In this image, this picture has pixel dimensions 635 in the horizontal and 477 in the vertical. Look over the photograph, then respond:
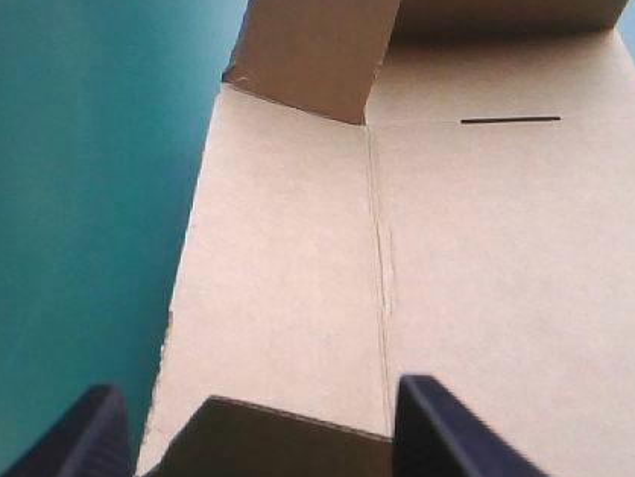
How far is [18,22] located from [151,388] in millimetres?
438

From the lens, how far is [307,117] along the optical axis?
49.7cm

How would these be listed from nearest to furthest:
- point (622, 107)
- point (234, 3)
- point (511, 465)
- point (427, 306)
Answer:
1. point (511, 465)
2. point (427, 306)
3. point (622, 107)
4. point (234, 3)

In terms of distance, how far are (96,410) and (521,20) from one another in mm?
529

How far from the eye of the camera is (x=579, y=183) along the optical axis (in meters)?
0.439

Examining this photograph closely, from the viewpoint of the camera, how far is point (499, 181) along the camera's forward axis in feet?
1.450

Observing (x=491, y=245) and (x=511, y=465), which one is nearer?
(x=511, y=465)

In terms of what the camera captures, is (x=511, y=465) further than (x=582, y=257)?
No

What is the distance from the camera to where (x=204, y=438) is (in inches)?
9.60

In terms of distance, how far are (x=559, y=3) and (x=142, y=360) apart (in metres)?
0.399

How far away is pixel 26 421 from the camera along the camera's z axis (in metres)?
0.321

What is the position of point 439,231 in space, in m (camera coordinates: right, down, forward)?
(0.065, -0.004, 0.409)

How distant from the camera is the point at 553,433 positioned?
31.4cm

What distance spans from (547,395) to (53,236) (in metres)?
0.269

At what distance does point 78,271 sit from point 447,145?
0.234 metres

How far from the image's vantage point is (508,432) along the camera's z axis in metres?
0.315

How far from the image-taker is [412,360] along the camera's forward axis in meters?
0.342

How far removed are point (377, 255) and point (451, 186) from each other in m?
0.073

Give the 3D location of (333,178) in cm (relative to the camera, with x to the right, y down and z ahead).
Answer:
(0.9, -3.6, 44.7)

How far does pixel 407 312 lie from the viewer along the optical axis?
36.5cm

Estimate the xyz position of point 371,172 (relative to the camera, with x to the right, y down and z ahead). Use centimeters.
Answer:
(3.2, -4.0, 45.3)

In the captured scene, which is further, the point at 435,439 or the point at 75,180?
the point at 75,180

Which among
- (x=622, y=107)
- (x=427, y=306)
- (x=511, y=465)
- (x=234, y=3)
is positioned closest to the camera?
(x=511, y=465)
